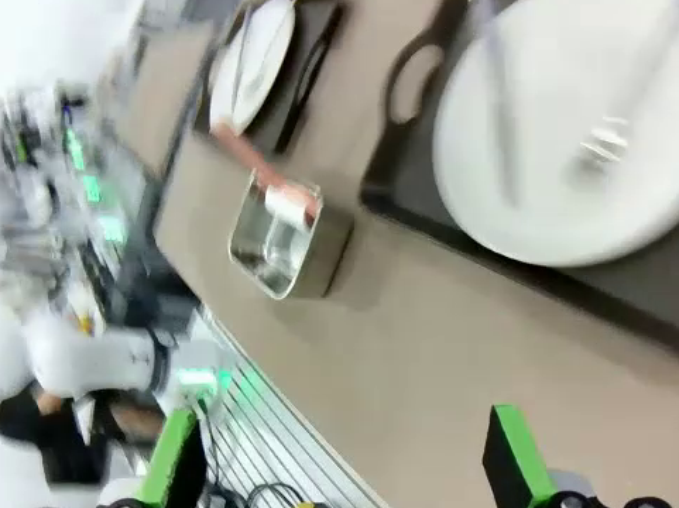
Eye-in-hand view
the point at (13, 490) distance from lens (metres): 2.172
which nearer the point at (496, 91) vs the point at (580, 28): point at (580, 28)
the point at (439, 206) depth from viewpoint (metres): 0.473
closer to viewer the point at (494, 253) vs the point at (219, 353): point at (494, 253)
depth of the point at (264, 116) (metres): 0.814
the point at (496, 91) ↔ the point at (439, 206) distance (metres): 0.120
